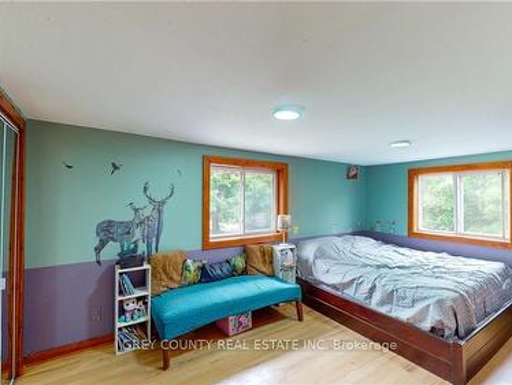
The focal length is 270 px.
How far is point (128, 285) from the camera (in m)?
2.605
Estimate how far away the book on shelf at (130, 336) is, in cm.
260.1
